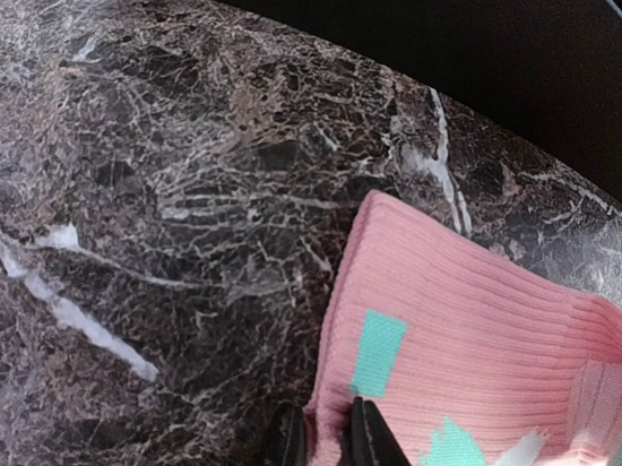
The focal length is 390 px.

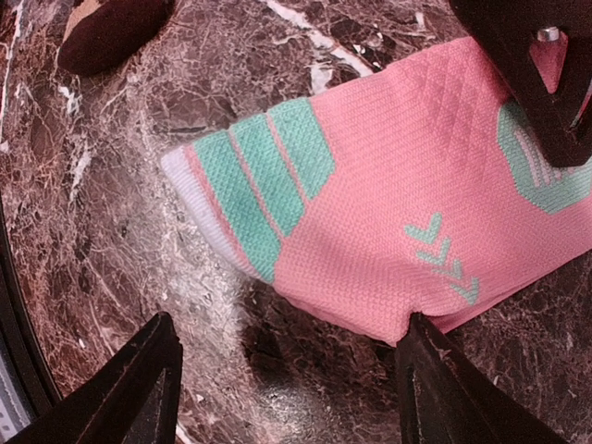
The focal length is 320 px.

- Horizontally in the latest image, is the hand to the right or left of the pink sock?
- Left
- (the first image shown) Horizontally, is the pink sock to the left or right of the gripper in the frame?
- Right
